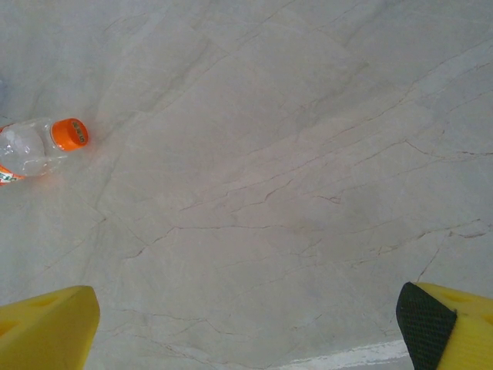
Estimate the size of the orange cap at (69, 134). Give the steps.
True span ≈ 2.9 cm
Edges: (66, 119), (73, 149)
Span in pixels = √((73 − 66)² + (149 − 119)²) = 31 px
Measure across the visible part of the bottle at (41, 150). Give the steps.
True span ≈ 5.4 cm
Edges: (33, 120), (47, 172)
Span in pixels = √((47 − 33)² + (172 − 120)²) = 54 px
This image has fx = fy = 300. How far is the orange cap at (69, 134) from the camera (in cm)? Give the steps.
Distance = focal length × true span ÷ span in pixels = 300 × 2.9 ÷ 31 = 28.1 cm
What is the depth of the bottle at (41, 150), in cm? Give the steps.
Distance = focal length × true span ÷ span in pixels = 300 × 5.4 ÷ 54 = 30.0 cm
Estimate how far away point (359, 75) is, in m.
0.228
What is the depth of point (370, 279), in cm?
22.0
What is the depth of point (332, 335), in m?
0.228
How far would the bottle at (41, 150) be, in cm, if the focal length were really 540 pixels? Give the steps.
Distance = focal length × true span ÷ span in pixels = 540 × 5.4 ÷ 54 = 54.0 cm
